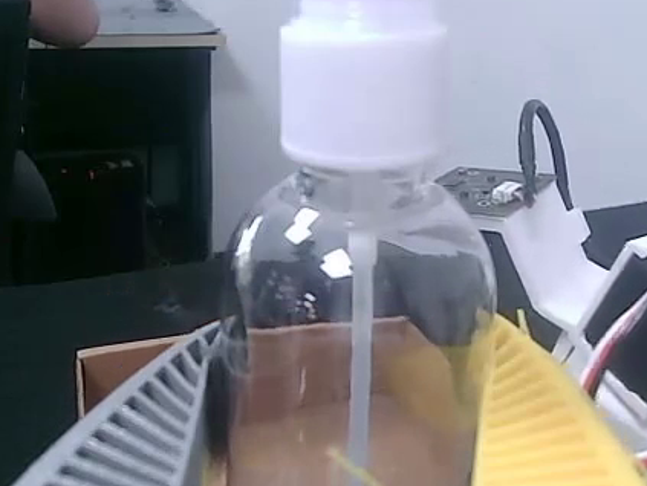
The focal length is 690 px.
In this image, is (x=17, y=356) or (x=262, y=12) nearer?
(x=17, y=356)

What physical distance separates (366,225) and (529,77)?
3.255 ft

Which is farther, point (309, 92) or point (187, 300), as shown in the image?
point (187, 300)

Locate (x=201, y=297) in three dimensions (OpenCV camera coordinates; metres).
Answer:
(-0.081, 0.036, 0.466)

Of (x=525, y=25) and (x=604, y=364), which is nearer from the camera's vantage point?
(x=604, y=364)

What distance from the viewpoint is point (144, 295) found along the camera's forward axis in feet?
1.520

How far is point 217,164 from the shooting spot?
73.65 inches

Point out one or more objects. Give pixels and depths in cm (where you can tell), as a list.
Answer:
- bottle [355, 251]: 9.4 cm
- box [126, 369]

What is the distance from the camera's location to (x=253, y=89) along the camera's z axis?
70.23 inches

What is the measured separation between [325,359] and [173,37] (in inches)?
61.12

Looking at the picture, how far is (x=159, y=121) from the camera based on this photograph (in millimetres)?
1653

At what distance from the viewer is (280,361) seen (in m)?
0.098

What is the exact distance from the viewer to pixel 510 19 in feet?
3.374

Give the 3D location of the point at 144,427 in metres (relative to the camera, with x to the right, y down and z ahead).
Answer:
(-0.024, 0.025, 0.097)

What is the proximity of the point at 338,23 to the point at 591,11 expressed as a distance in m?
0.907

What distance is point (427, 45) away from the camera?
0.088 m

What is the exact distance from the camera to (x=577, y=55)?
91.8 centimetres

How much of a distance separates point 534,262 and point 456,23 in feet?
3.324
